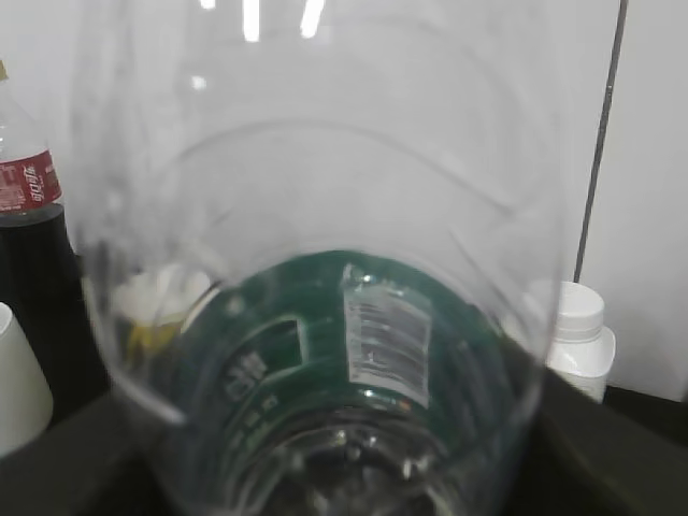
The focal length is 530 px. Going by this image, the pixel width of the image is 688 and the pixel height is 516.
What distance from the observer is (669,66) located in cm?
34.2

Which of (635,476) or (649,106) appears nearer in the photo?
(635,476)

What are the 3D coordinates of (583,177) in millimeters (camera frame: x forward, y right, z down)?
(392, 175, -45)

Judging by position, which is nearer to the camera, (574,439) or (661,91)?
(574,439)

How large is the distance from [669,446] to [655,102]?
350 mm

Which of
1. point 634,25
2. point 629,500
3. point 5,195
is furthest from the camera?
point 5,195

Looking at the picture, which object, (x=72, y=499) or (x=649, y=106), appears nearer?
(x=72, y=499)

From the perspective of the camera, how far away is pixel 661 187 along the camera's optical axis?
37.1 centimetres

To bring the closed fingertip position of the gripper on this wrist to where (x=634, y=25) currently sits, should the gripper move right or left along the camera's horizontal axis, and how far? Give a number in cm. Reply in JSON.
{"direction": "right", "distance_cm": 18.6}

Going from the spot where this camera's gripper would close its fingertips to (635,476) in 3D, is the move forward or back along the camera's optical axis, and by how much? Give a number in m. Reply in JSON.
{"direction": "back", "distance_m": 0.062}

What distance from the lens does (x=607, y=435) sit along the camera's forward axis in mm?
70

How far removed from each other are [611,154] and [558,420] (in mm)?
353

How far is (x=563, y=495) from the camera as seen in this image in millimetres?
63

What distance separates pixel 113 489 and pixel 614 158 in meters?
0.393

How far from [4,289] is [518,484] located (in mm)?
587

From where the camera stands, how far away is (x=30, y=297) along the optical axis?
536 millimetres

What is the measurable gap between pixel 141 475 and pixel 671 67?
38.7 centimetres

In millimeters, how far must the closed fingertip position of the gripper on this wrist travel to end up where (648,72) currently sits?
331

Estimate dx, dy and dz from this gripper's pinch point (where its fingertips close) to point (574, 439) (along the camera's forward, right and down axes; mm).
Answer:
(-52, 31, 1)

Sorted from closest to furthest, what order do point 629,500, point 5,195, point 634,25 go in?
point 629,500, point 634,25, point 5,195

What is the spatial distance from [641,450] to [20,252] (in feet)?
1.869

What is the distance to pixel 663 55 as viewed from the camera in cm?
34.1

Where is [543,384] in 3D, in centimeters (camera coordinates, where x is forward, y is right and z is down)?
(8.7, 3.2, 2.4)

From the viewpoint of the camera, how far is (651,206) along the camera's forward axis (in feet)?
1.243

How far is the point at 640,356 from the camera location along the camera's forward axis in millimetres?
424

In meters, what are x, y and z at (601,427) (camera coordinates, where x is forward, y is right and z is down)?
(0.072, 0.035, 0.026)

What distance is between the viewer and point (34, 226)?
0.511 m
